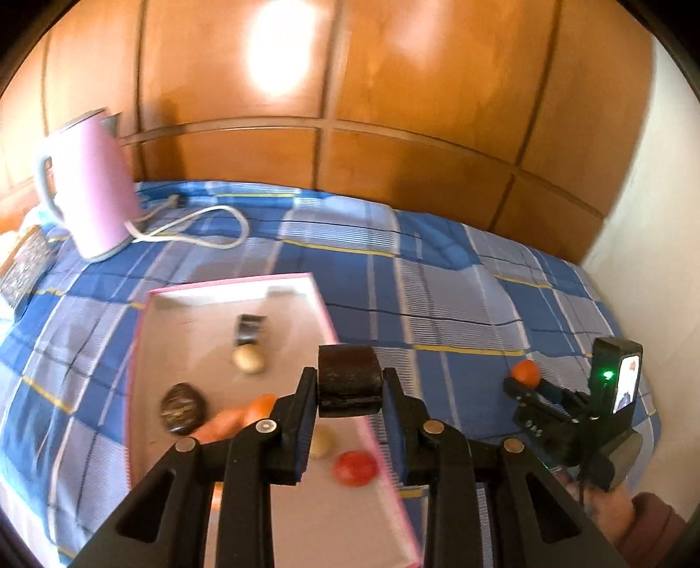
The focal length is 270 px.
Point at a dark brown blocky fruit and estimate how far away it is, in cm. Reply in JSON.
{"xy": [349, 379], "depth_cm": 10.3}
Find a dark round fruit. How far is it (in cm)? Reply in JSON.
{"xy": [182, 407], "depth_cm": 16.9}
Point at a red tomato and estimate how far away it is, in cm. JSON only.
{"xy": [355, 469], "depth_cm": 16.6}
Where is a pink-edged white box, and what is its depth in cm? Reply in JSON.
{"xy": [245, 289], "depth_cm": 27.9}
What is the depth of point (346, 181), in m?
0.462
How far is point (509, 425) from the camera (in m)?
0.224
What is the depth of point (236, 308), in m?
0.277
